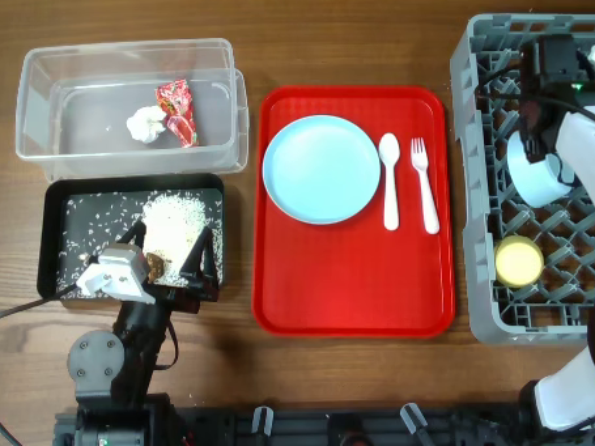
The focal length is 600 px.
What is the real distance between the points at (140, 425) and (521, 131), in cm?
54.4
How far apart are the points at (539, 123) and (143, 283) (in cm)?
47.4
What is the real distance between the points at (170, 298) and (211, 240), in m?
0.095
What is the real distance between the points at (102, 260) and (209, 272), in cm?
12.7
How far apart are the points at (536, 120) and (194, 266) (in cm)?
40.5
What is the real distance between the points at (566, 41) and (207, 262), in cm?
48.9
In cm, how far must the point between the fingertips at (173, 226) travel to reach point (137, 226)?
4.7
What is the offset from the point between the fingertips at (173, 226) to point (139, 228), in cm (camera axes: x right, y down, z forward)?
-4.6, 0.2, 1.2
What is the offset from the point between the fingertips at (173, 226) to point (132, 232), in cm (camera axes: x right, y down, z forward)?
-5.0, 0.6, -0.1
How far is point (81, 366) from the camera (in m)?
0.583
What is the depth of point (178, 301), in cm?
67.3
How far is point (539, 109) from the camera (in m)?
0.617
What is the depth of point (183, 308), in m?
0.698
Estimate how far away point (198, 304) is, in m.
0.716
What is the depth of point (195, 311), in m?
0.711
